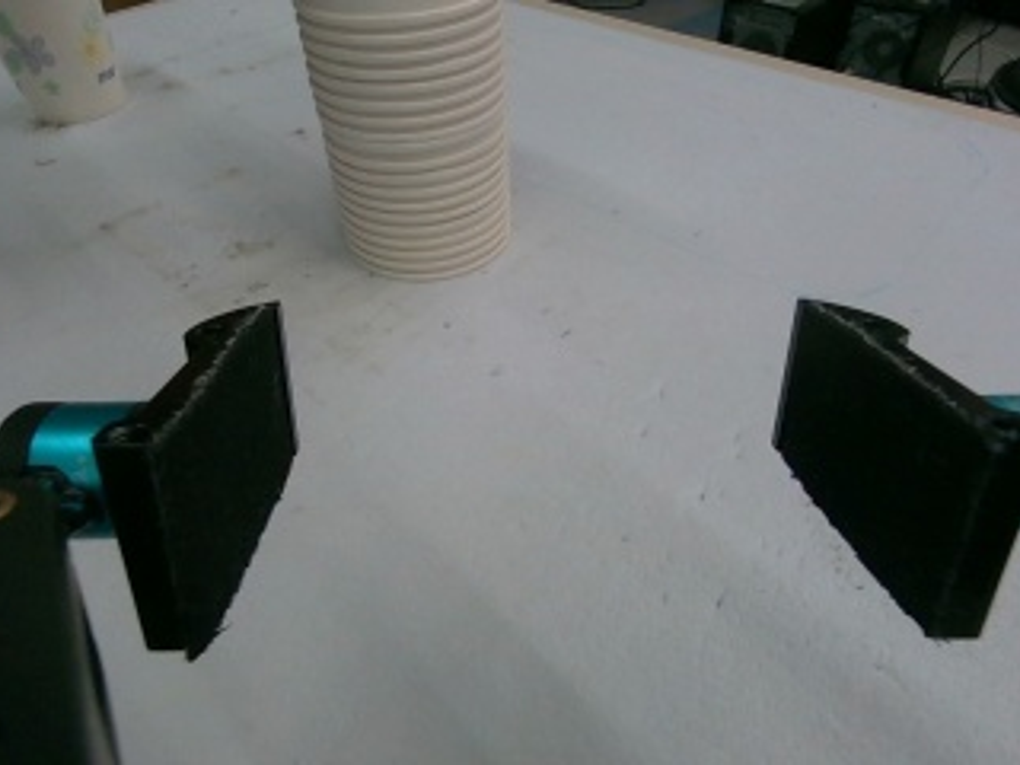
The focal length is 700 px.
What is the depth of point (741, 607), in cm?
17.5
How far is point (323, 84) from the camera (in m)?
0.240
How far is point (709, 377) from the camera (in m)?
0.234
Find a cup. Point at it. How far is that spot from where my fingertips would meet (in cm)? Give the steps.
Where the fingertips would meet: pixel (535, 422), depth ≈ 11.2 cm
Cup: pixel (46, 36), depth ≈ 37.6 cm
Forward = object depth - fingertip depth = 37.6 - 11.2 = 26.4 cm
Right of the fingertips ≈ -24.6 cm
Down from the fingertips ≈ -19.5 cm
Total distance = √(forward² + right² + down²) = √(26.4² + (-24.6)² + (-19.5)²) = 41.0 cm
